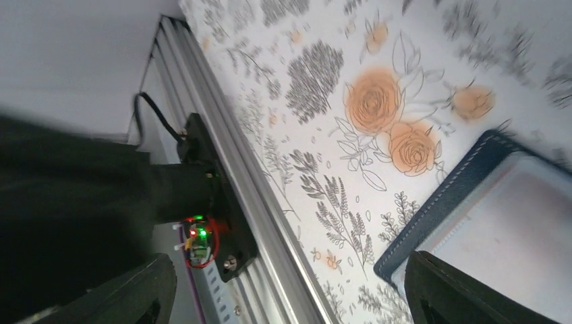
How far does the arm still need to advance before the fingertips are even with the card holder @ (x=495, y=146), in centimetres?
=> For the fingertips to be even with the card holder @ (x=495, y=146), the arm must advance 6.0 centimetres.
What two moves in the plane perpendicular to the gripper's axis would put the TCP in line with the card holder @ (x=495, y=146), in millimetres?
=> Aligning the claw with the card holder @ (x=495, y=146) in gripper coordinates takes 97 millimetres right and 20 millimetres up.
